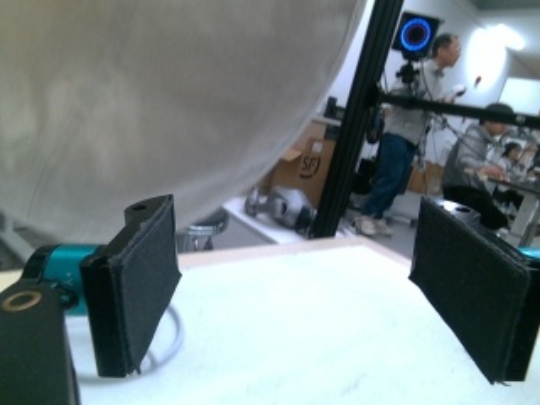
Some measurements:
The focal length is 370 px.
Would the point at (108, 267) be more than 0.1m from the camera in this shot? no
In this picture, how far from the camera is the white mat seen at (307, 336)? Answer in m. The white mat seen at (307, 336) has a depth from the camera of 0.397m.
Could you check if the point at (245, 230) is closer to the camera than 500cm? yes
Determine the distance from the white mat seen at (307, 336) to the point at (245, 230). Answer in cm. A string stretched from the white mat seen at (307, 336) to the point at (245, 230) would measure 222.0cm.
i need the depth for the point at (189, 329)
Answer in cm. Seen from the camera, the point at (189, 329) lies at a depth of 36.0cm.
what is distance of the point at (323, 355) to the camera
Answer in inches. The point at (323, 355) has a depth from the camera of 14.6in.
